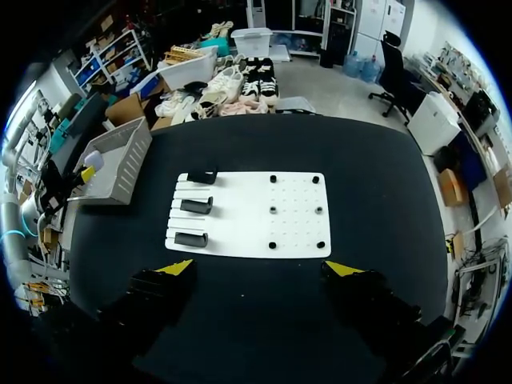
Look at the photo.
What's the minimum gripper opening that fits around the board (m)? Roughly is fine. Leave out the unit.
0.16
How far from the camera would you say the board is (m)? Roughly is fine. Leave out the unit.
0.28
